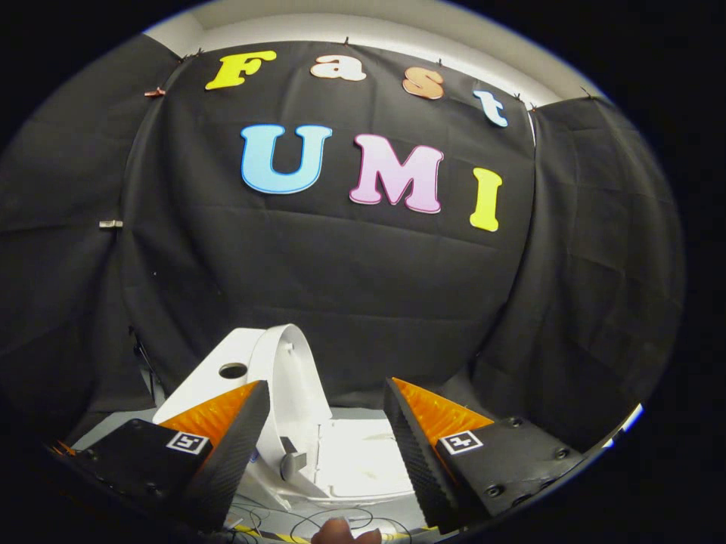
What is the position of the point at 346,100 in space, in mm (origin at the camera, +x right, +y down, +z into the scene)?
(-36, -833, 805)

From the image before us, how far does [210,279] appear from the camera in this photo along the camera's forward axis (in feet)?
2.816

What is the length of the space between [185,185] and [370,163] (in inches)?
28.80

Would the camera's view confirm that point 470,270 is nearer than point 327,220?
No

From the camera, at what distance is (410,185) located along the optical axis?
35.65 inches

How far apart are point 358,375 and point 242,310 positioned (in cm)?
61.5

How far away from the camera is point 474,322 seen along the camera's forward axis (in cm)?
110.0

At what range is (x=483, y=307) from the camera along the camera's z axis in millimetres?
1089

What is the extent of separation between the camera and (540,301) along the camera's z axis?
37.55 inches

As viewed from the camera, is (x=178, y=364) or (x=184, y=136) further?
(x=178, y=364)

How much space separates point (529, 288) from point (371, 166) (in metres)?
0.968

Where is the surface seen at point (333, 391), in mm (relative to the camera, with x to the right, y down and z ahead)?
(-126, 667, 1068)

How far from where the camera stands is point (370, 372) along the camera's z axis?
41.80 inches

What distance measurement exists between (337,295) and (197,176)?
781mm

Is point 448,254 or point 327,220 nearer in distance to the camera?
point 327,220

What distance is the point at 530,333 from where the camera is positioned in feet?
3.177

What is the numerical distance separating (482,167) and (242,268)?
1.145 meters

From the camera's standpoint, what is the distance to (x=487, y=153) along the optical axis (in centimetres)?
94.3

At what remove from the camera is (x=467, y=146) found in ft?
3.028

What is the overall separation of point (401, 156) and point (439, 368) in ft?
3.729

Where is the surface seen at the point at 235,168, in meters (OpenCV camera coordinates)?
(-0.465, -0.462, 0.771)
